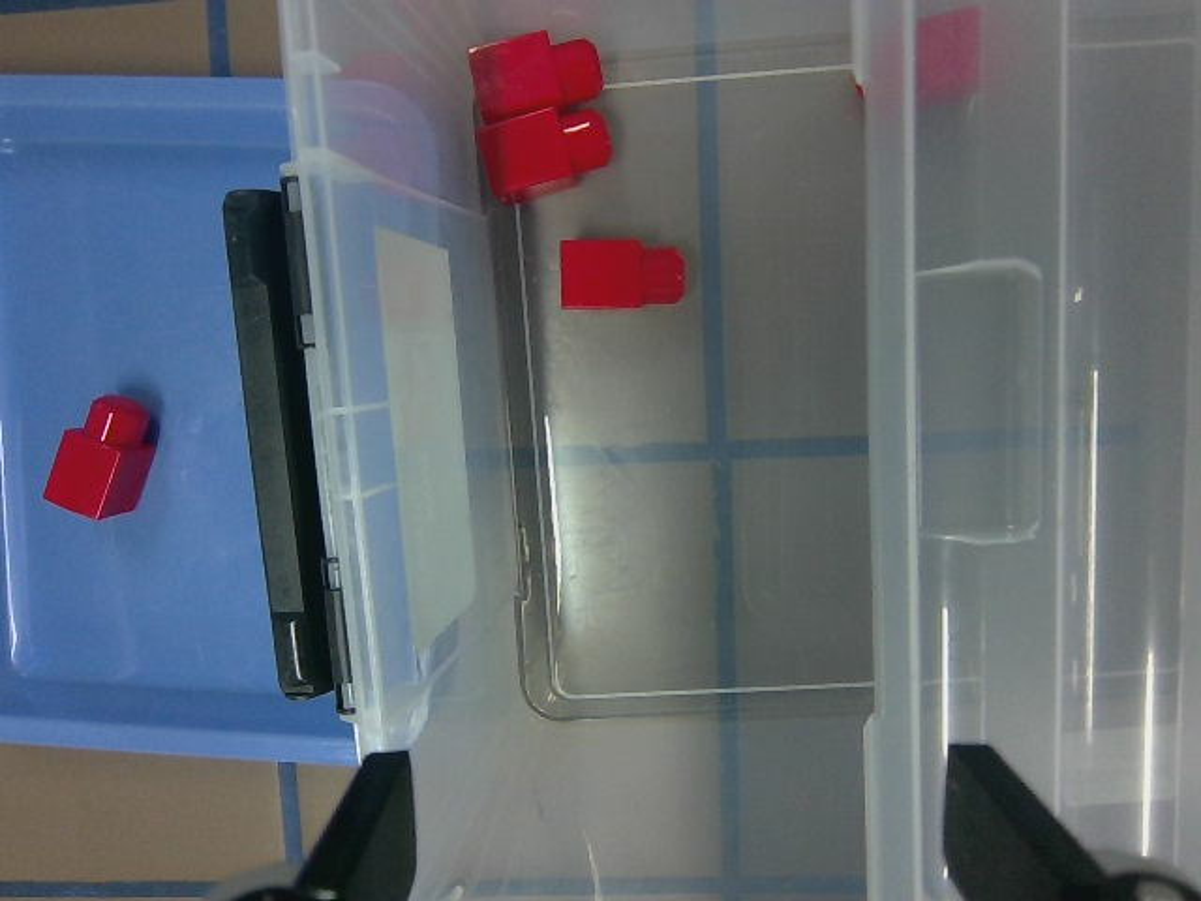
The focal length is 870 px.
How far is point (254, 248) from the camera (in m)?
0.29
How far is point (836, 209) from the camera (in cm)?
41.6
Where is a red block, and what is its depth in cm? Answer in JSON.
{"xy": [102, 464], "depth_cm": 42.4}
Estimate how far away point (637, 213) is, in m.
0.42
